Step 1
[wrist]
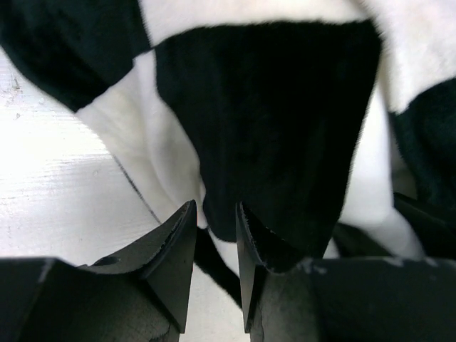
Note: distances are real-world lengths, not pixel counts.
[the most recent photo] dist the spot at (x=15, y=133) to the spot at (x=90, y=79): 7.6 centimeters
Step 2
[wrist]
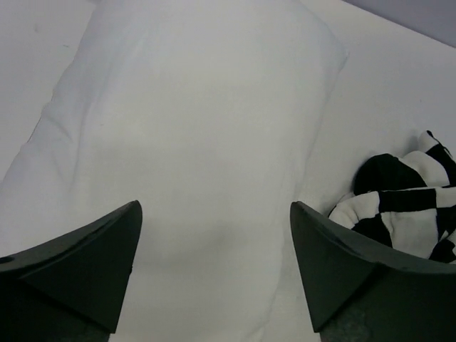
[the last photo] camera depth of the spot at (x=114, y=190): 19.4 centimeters
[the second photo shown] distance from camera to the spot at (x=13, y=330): 6.4 centimeters
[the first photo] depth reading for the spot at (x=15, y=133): 21.9 centimeters
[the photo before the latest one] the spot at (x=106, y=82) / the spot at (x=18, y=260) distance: 20.3 centimeters
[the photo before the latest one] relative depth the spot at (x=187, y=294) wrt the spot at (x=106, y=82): -9.3 centimeters
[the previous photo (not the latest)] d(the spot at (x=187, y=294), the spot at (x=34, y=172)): 18.3 centimeters
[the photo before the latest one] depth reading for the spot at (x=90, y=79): 21.0 centimeters
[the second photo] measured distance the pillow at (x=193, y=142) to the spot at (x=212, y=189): 4.0 centimeters
